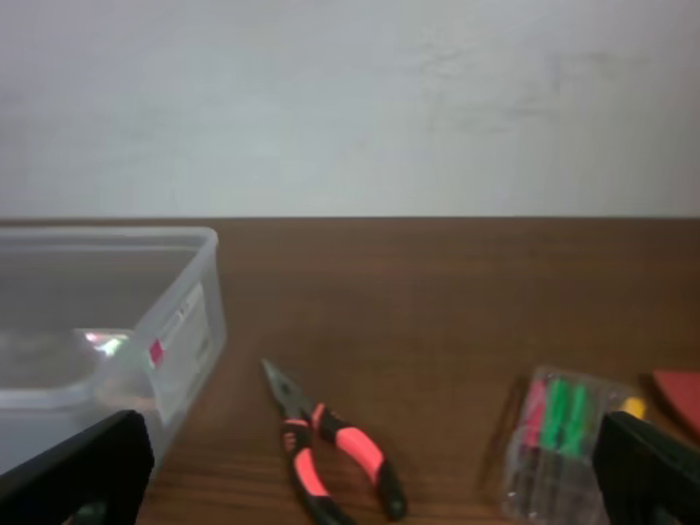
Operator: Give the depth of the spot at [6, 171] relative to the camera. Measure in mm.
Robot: The camera is 680 mm from the spot at [6, 171].
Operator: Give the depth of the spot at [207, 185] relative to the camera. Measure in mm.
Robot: The camera is 646 mm from the spot at [207, 185].
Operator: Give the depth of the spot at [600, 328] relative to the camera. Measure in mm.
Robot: The camera is 393 mm from the spot at [600, 328].
